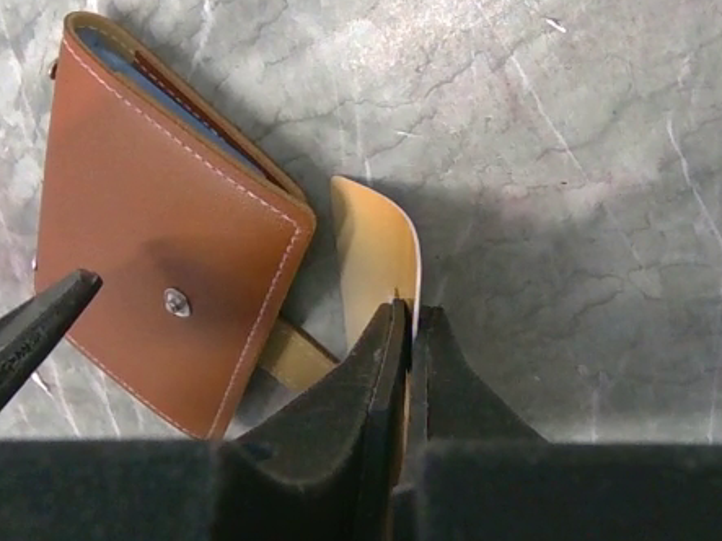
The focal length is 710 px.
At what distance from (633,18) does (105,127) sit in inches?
4.68

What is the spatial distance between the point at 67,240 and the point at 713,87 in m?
0.165

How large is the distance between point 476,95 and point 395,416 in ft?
0.217

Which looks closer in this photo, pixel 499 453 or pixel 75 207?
pixel 499 453

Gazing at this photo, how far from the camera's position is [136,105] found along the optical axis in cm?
16.0

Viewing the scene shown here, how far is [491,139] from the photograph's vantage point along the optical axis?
0.441ft

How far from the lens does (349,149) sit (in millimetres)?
155

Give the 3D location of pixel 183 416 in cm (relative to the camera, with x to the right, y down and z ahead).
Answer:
(-5.0, 4.2, 21.3)

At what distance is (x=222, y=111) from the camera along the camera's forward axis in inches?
6.75

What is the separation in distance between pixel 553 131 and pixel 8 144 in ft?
0.581

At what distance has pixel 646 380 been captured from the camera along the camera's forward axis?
0.460ft

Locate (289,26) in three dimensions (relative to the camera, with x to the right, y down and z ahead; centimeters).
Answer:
(-1.5, -5.1, 14.9)

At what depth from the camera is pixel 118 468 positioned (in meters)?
0.034

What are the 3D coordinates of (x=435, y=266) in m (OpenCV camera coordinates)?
(0.017, -0.001, 0.157)

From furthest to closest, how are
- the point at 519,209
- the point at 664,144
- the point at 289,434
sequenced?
the point at 519,209, the point at 664,144, the point at 289,434

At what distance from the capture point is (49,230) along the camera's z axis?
0.202 m

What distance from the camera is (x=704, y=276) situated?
0.123 m

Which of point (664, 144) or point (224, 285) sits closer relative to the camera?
point (664, 144)

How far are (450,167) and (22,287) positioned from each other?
19.0 cm

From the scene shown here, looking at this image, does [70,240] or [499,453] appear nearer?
[499,453]

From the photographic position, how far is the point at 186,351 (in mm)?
197

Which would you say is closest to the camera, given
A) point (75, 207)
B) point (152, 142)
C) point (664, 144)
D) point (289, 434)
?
point (289, 434)

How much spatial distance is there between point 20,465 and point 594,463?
0.087ft
